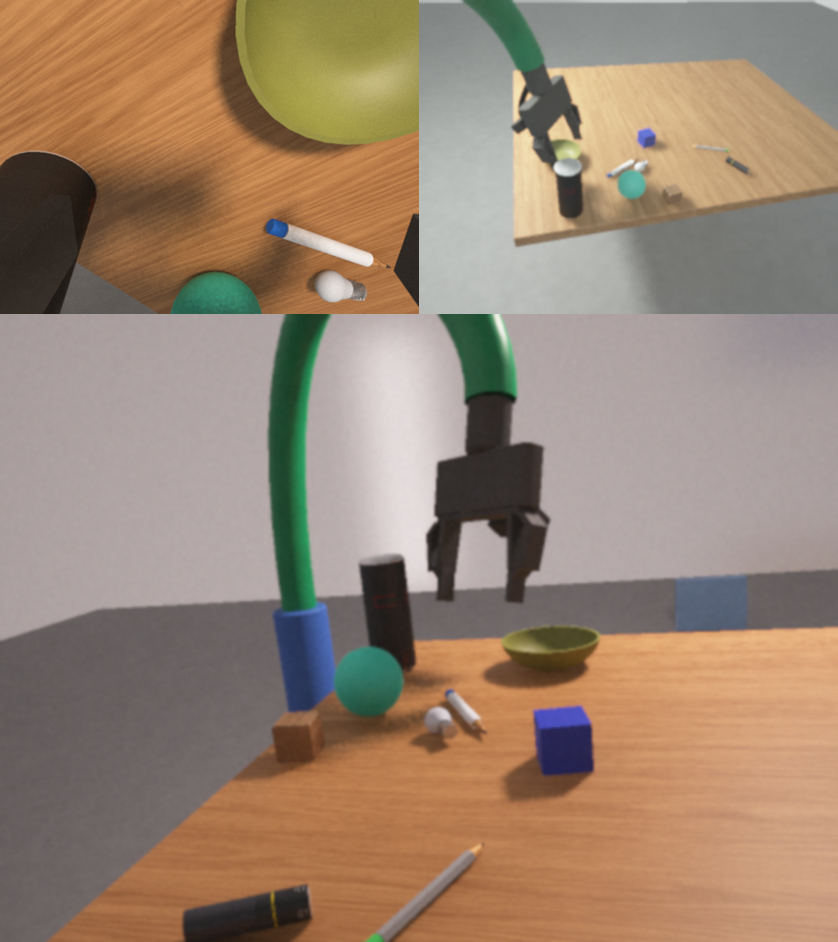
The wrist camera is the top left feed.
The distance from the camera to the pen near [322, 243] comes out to 22.2 cm.
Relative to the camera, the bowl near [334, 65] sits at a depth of 14.5 cm.
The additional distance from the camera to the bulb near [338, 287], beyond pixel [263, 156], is 5.9 cm.
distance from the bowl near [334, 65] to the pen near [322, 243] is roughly 12.7 cm
